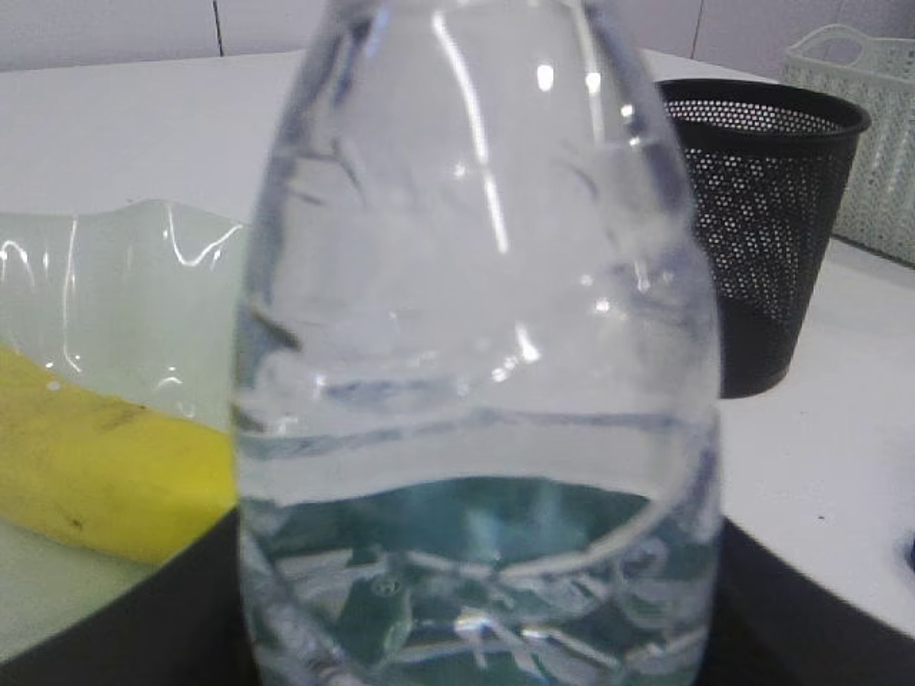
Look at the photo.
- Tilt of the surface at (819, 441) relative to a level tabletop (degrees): 0
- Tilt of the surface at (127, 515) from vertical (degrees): 18
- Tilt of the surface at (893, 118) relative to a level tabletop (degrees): 83
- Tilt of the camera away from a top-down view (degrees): 57
